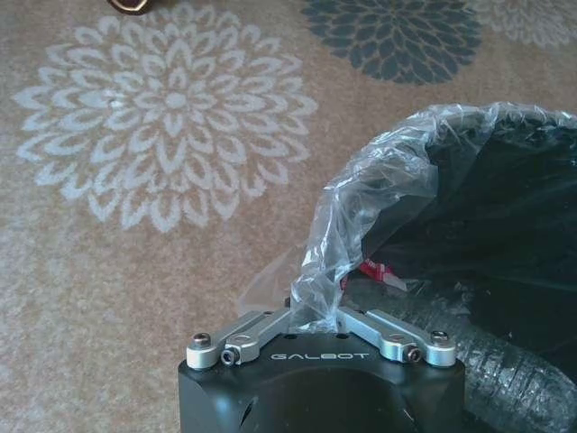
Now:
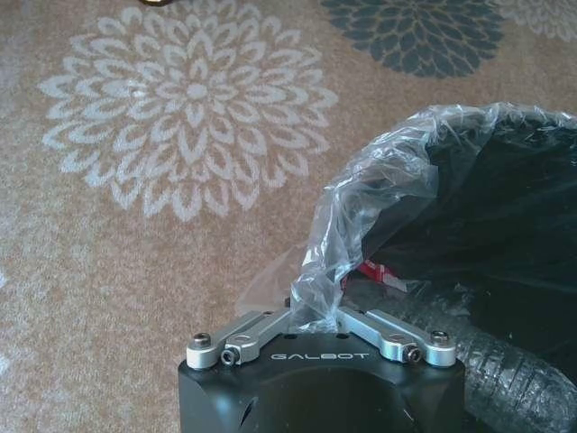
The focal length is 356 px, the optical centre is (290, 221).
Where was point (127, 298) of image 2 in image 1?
[105, 311]
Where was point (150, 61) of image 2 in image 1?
[127, 71]
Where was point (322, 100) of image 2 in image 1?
[301, 108]
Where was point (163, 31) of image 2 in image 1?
[141, 40]
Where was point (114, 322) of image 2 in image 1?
[91, 337]
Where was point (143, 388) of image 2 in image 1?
[121, 403]
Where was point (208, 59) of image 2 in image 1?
[187, 69]
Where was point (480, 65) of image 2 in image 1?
[459, 71]
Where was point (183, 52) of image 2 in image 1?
[162, 61]
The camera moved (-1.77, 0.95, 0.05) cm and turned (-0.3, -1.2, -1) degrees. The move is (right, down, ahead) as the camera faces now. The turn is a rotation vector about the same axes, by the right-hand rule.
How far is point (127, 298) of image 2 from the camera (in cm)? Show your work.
Same point in image 1: (105, 311)
Lens distortion: small
With the camera's turn undone = (105, 311) rotated by (0.3, 1.2, 1) degrees = (113, 305)
Shift in x = 113 - 127 = -14 px
Pixels from centre = 113 - 290 = -177 px
Depth = (focal length · move right - pixels from centre · move ahead) / shift = (356 · (-1.77) - (-177) · 0.05) / (-14) = (-630.12 - (-8.85)) / (-14) = -621.27 / (-14) = 44.4 cm
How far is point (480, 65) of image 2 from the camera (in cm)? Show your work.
Same point in image 1: (459, 71)
Lens distortion: small
With the camera's turn undone = (459, 71) rotated by (0.3, 1.2, 1) degrees = (471, 70)
Shift in x = 471 - 480 = -9 px, too small to triangulate
Estimated depth ≈ 66.8 cm
